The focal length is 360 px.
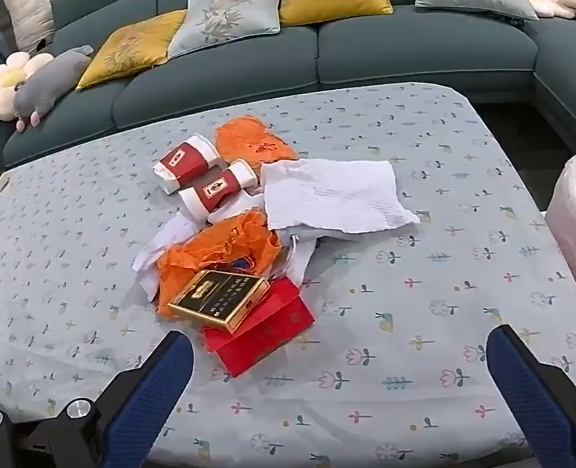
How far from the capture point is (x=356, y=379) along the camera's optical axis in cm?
26.9

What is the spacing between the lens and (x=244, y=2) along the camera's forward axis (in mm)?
1107

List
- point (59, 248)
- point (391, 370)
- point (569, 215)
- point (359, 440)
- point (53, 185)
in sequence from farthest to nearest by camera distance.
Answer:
point (53, 185) > point (59, 248) > point (569, 215) > point (391, 370) > point (359, 440)

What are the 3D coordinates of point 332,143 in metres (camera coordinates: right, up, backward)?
(0.062, 0.129, -0.503)

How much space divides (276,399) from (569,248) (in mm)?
343

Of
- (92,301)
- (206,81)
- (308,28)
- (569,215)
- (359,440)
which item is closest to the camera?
(359,440)

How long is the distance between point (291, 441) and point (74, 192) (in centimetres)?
57.9

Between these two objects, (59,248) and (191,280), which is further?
(59,248)

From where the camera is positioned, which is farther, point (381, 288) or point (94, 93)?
point (94, 93)

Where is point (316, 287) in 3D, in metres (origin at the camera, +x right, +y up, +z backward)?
(0.027, -0.051, -0.341)

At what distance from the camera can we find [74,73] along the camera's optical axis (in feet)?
4.037

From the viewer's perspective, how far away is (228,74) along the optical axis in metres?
1.003

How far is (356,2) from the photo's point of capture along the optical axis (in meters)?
1.037

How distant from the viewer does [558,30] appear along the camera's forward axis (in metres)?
0.813

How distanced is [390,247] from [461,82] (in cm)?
85.3

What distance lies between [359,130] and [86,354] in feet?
1.542

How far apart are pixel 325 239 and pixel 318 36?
94.7 centimetres

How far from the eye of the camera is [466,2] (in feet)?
3.006

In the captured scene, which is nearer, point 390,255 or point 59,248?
point 390,255

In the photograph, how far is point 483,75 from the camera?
895mm

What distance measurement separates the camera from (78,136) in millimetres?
1125

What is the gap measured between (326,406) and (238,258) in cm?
16.7

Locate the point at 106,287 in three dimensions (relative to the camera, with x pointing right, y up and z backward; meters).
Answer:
(-0.227, -0.066, -0.404)
